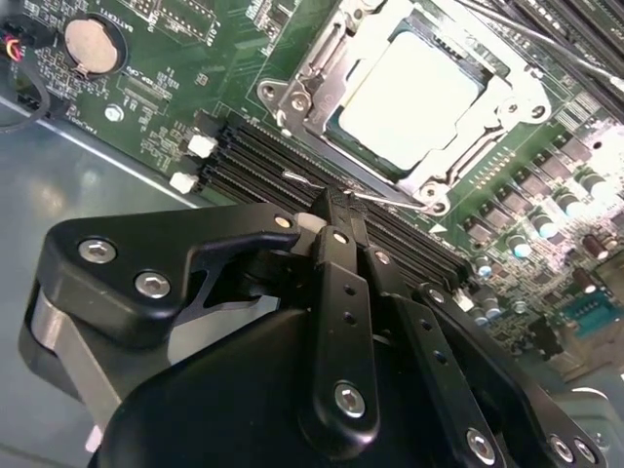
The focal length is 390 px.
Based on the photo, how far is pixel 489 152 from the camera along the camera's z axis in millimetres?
166

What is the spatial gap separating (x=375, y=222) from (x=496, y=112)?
7.0 centimetres

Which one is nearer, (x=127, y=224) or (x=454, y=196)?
(x=127, y=224)

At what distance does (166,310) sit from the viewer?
0.068 m

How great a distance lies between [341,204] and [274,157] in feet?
0.146

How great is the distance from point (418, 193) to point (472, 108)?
1.64 inches

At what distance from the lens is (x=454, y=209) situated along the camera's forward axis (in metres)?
0.183

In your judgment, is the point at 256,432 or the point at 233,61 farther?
the point at 233,61

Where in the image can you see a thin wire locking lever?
(383, 201)

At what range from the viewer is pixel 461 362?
10.1cm

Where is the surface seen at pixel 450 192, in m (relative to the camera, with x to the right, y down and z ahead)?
(0.065, -0.018, 0.178)

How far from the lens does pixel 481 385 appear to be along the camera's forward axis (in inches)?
3.78

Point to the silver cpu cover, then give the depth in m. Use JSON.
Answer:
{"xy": [317, 73], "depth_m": 0.147}

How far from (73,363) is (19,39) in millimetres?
132

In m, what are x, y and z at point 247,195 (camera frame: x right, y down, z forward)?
(-0.030, -0.017, 0.184)

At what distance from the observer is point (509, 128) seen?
154 millimetres

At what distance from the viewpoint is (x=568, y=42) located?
0.455ft

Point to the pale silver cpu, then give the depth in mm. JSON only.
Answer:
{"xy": [409, 93], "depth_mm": 146}

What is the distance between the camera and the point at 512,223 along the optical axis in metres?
0.183

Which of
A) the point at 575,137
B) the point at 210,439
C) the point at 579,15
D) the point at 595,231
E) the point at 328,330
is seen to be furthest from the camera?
the point at 595,231
